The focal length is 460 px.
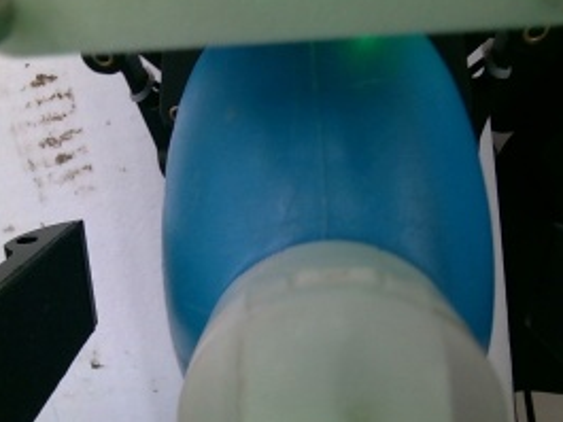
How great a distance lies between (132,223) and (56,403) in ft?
0.46

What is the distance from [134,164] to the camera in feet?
0.87

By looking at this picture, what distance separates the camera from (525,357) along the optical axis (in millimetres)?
368

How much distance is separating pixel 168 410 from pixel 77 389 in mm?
63

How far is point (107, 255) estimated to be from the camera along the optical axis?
0.908 ft

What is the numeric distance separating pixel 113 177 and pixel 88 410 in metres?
0.16

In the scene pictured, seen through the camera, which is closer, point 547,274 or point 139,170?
point 547,274

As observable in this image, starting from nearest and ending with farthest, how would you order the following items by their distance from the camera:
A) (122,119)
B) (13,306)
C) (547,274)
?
(13,306) → (547,274) → (122,119)

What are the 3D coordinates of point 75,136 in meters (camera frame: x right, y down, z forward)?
(-0.120, -0.043, 0.265)

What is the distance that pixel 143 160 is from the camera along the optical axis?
10.40 inches

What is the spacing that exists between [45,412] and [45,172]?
164 mm

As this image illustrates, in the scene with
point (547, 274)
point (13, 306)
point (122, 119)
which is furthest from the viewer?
point (122, 119)

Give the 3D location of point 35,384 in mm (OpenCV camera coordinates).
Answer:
(-41, 29, 74)

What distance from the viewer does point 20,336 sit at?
7.0 cm

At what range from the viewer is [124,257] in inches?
10.88

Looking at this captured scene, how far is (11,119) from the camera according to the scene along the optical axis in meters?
0.27

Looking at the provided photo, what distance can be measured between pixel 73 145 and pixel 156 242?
7.4 cm

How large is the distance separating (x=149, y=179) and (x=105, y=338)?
4.26 inches

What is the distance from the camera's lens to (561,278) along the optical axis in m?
0.09

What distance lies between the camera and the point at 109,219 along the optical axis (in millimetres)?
273

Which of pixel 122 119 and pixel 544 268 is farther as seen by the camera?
pixel 122 119

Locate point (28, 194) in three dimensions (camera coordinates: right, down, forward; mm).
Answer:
(-153, -10, 273)
